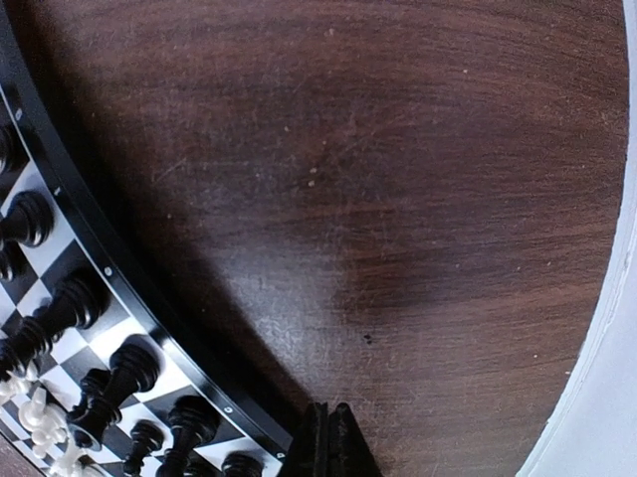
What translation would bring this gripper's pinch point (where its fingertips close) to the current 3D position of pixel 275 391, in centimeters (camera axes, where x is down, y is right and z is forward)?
(0.7, -2.1, 3.2)

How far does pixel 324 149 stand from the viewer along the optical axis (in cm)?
9.4

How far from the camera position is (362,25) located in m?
0.08

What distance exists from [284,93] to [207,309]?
0.08m

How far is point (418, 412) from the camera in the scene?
0.415ft

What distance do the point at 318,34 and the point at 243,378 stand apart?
0.12 meters

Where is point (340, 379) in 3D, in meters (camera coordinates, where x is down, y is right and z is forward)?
(0.055, 0.007, 0.121)

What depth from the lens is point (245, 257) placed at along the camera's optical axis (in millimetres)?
106

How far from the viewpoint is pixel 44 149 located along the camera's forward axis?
0.264 ft

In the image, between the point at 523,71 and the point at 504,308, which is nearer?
the point at 523,71

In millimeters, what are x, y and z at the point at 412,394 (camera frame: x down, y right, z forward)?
(64, 36, 123)

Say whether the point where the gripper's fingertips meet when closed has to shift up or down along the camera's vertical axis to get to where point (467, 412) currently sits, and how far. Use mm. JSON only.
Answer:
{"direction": "down", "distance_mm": 24}

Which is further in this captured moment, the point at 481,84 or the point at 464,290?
the point at 464,290

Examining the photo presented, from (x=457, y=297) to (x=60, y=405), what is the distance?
19.4 cm

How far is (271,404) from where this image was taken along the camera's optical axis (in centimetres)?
12.6

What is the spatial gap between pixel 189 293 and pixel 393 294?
7.0 centimetres

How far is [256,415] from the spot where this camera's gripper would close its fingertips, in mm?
34

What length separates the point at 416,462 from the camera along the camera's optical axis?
0.460 ft

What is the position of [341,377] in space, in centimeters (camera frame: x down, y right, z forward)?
(5.4, 0.7, 12.1)

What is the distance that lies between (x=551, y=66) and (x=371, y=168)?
0.07 m

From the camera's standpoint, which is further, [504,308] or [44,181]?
[504,308]

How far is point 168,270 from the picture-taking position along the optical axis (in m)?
0.11

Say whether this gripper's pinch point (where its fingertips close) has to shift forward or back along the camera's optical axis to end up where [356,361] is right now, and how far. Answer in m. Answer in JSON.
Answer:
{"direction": "forward", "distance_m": 0.026}

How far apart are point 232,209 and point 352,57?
0.188 ft

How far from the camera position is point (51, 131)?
81 mm
